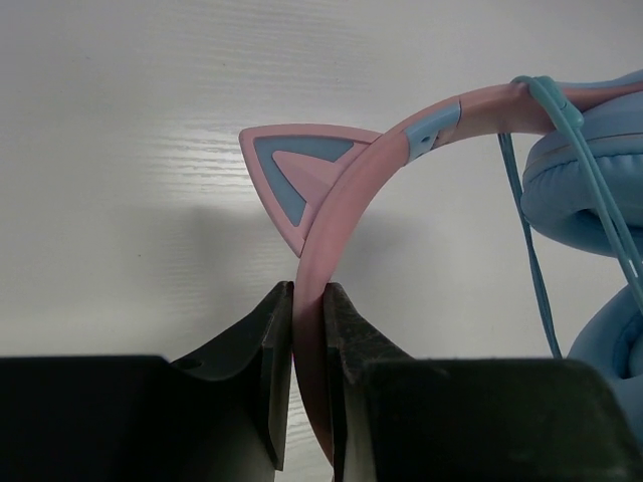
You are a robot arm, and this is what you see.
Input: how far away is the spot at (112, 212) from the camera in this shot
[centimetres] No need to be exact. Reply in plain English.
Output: From the viewpoint of this photo, the spot at (112, 212) is 20 centimetres away.
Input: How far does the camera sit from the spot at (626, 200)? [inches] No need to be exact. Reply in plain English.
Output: The depth of the spot at (626, 200) is 5 inches.
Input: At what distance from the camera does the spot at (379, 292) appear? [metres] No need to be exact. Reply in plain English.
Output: The spot at (379, 292) lies at roughly 0.26 metres from the camera.
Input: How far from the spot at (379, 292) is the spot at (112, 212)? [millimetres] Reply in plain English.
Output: The distance separating the spot at (112, 212) and the spot at (379, 292) is roughly 163 millimetres.
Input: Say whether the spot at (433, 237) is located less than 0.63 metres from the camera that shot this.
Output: yes
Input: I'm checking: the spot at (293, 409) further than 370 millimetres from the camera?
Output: no
